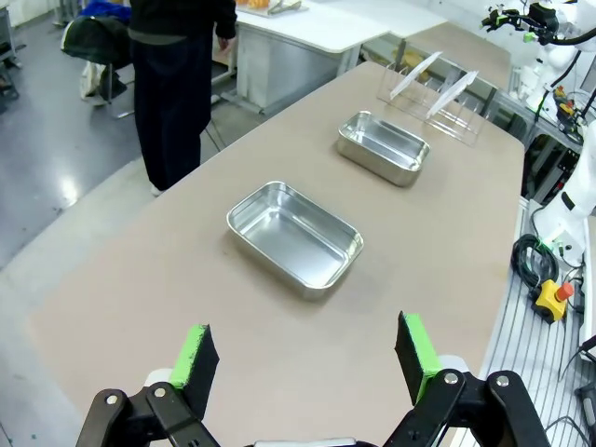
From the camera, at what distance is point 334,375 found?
0.415 m

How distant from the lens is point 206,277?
48.1cm

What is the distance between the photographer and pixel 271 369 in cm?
41.0

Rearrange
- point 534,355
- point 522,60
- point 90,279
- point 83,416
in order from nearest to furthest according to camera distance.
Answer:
1. point 83,416
2. point 90,279
3. point 534,355
4. point 522,60

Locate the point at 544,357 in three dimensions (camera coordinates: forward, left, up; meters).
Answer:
(0.600, -0.575, -0.301)

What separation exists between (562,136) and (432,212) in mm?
1476

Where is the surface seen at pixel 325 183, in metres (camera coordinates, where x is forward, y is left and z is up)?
(0.642, -0.052, 0.085)

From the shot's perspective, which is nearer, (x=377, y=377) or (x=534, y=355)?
(x=377, y=377)

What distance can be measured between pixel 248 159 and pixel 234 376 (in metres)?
0.415

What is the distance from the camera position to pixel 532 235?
0.783 m

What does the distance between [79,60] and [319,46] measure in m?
3.092

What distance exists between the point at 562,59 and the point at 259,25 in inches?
60.70

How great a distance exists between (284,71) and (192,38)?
143.7cm

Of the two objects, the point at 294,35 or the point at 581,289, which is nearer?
the point at 581,289

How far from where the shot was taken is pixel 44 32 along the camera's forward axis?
11.156ft

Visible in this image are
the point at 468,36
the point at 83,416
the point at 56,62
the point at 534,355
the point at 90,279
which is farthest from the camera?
the point at 56,62

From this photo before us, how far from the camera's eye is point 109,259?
18.59 inches

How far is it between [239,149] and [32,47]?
4742 millimetres

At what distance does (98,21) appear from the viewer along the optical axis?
1.444 metres

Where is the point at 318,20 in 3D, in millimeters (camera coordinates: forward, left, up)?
(1321, -94, 932)

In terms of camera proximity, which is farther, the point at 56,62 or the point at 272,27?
the point at 56,62

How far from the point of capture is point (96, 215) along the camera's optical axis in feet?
5.243

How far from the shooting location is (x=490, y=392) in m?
0.088
